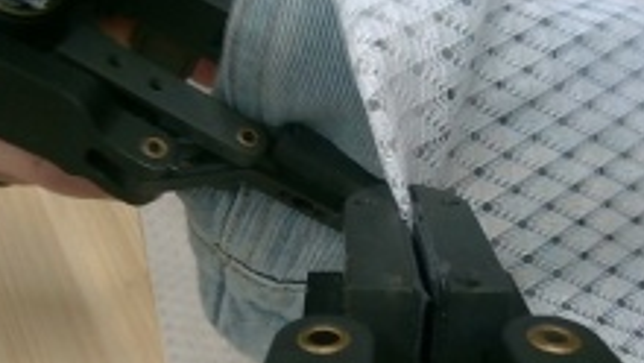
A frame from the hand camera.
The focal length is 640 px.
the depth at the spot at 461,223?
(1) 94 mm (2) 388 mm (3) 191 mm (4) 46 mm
1
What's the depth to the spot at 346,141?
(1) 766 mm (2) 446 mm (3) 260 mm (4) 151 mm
4
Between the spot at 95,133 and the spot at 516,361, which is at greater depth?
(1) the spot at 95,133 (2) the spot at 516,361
1
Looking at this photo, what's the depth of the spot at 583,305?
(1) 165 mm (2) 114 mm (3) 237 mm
1
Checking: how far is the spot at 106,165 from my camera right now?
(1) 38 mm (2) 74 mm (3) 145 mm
3
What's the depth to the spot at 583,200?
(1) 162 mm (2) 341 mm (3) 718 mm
1
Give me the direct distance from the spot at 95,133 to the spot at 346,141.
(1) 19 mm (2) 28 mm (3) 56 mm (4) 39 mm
3
